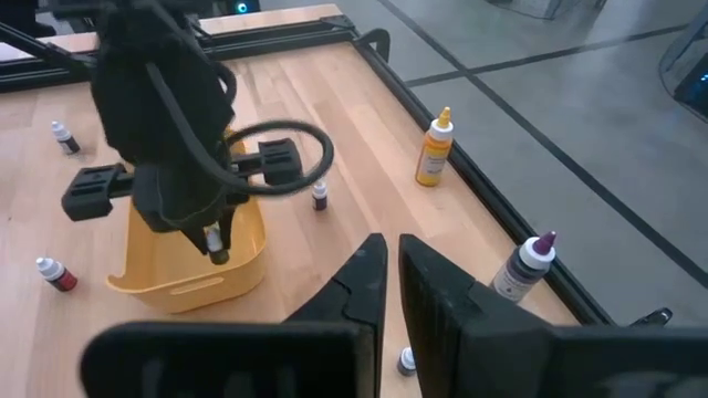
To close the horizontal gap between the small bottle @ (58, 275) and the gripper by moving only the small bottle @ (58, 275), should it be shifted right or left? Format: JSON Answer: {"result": "right"}
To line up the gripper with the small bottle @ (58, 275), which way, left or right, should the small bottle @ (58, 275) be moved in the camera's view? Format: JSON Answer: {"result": "right"}
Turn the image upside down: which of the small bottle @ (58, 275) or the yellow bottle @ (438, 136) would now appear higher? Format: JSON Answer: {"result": "the small bottle"}
